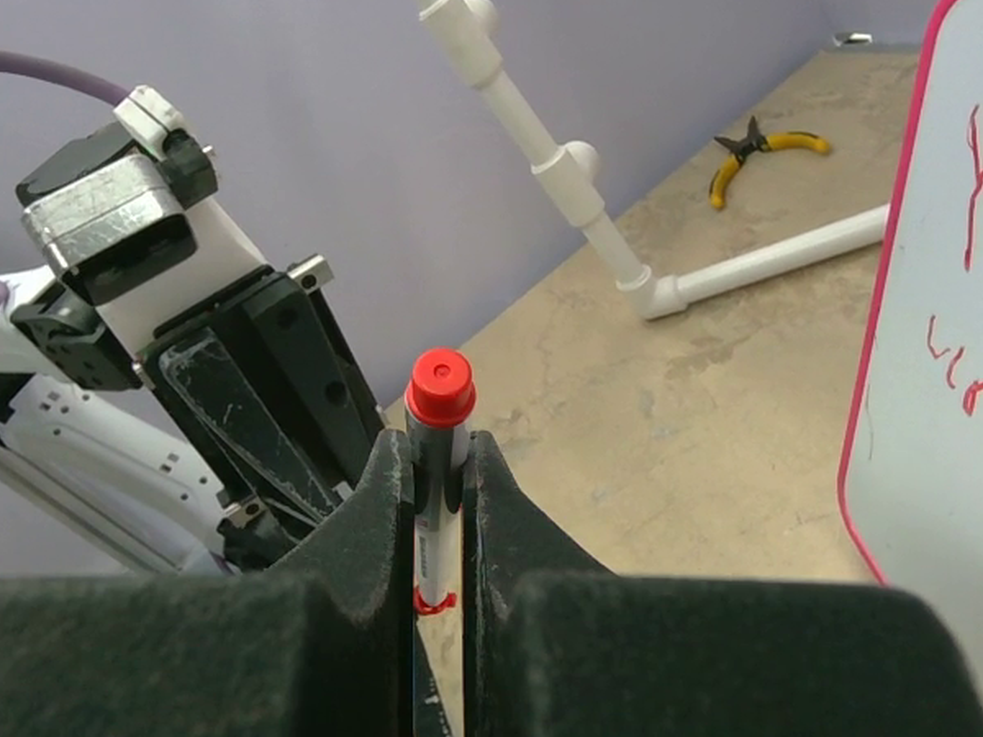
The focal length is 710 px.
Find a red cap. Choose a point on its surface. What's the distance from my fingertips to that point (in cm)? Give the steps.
Where the fingertips would meet: pixel (440, 494), depth: about 14.8 cm
Red cap: pixel (443, 375), depth: about 11.2 cm
Ahead = object depth - fingertip depth = 11.2 - 14.8 = -3.6 cm
Right of the fingertips: about 0.1 cm
Down from the fingertips: about -2.5 cm
Straight-line distance = sqrt(ahead^2 + right^2 + down^2) = sqrt((-3.6)^2 + 0.1^2 + (-2.5)^2) = 4.4 cm
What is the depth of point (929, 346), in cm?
29.5
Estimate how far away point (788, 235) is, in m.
0.630
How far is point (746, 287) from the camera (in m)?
0.615
